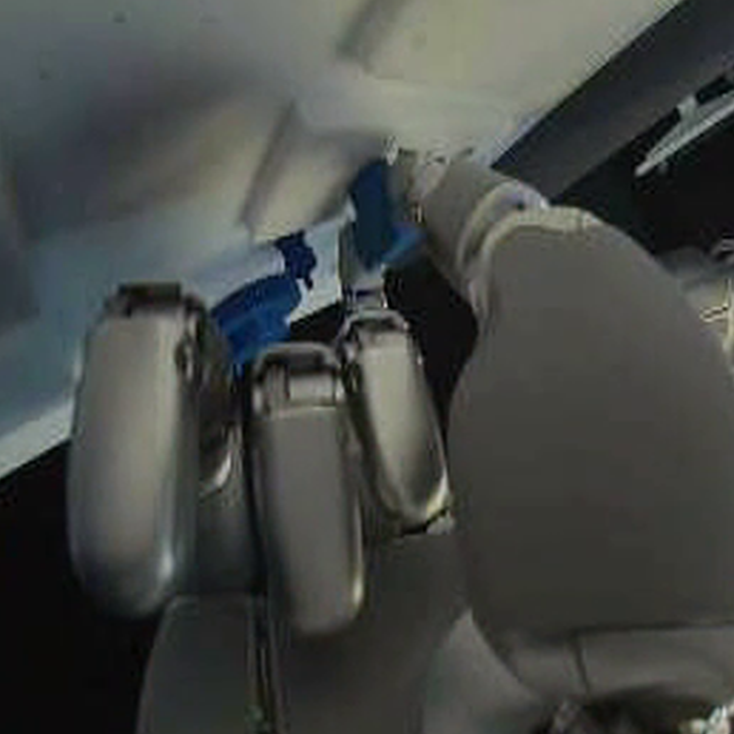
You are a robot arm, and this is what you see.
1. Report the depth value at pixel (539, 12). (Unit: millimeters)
81 mm
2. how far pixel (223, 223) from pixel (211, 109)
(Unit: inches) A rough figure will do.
2 in
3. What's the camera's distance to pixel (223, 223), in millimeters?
118 mm
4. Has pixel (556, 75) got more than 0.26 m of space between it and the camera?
no
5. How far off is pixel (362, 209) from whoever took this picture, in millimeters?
126 mm
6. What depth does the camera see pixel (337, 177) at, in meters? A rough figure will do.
0.12 m
